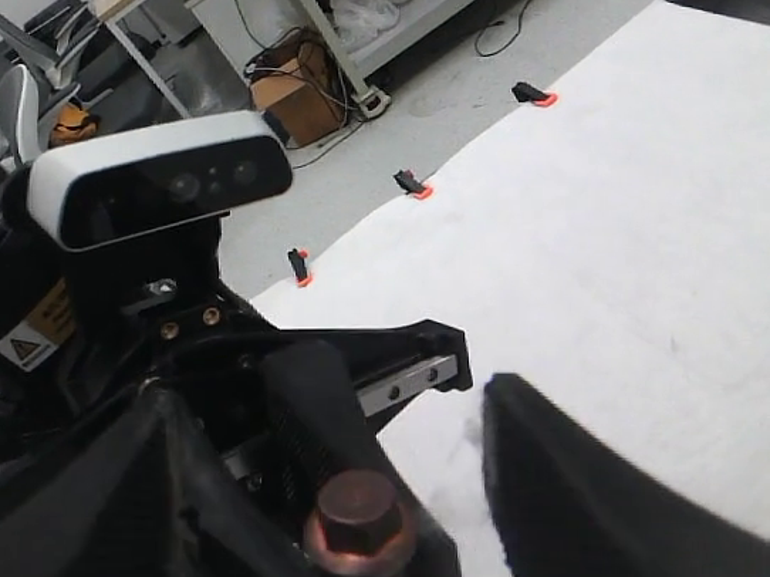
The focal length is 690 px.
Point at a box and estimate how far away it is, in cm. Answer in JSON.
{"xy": [307, 114], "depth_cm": 235.5}
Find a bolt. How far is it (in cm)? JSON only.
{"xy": [168, 330], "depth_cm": 22.6}
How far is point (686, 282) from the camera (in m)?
0.478
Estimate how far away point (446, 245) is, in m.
0.634
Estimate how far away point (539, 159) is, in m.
0.647
